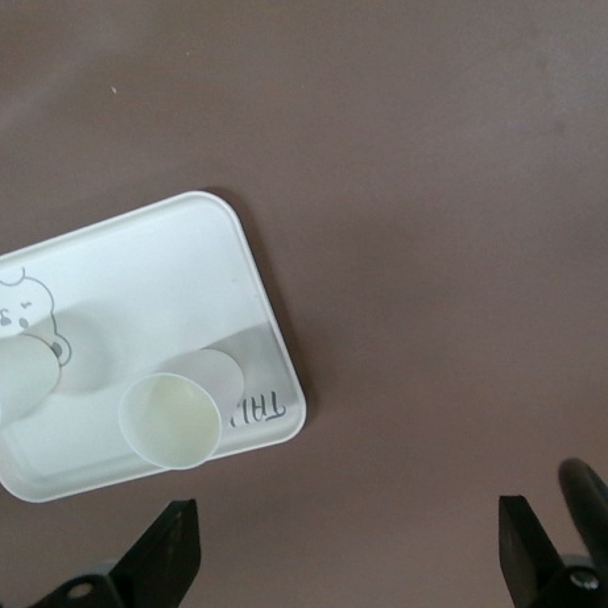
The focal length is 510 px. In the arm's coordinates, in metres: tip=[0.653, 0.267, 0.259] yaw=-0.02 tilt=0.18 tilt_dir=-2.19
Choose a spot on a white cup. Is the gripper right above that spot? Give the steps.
White cup: pixel (157, 429)
Where the gripper would land: (396, 308)
Gap right in the image ~ -0.177 m
Gap up in the image ~ -0.079 m
Image right, in the arm's axes = (cos(yaw), sin(yaw)) = (cos(-0.02), sin(-0.02)) = (1.000, -0.020)
Image up, in the arm's axes = (-sin(yaw), cos(yaw)) = (0.020, 1.000)
Move = gap right * image right + gap up * image up = -0.177 * (1.000, -0.020) + (-0.079) * (0.020, 1.000) = (-0.179, -0.075) m
Target = tip + move = (0.653, 0.267) + (-0.179, -0.075) = (0.474, 0.192) m
Distance to move = sqrt((-0.179)**2 + (-0.075)**2) = 0.194 m
Lined up (within 0.02 m)? 0.194 >= 0.02, so no
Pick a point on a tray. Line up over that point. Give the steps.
Tray: pixel (139, 289)
Where the gripper would land: (396, 308)
Gap right in the image ~ -0.214 m
Gap up in the image ~ 0.017 m
Image right, in the arm's axes = (cos(yaw), sin(yaw)) = (cos(-0.02), sin(-0.02)) = (1.000, -0.020)
Image up, in the arm's axes = (-sin(yaw), cos(yaw)) = (0.020, 1.000)
Move = gap right * image right + gap up * image up = -0.214 * (1.000, -0.020) + 0.017 * (0.020, 1.000) = (-0.214, 0.021) m
Target = tip + move = (0.653, 0.267) + (-0.214, 0.021) = (0.439, 0.288) m
Distance to move = sqrt((-0.214)**2 + 0.021**2) = 0.215 m
Lined up before moving (within 0.02 m)? 0.215 >= 0.02, so no
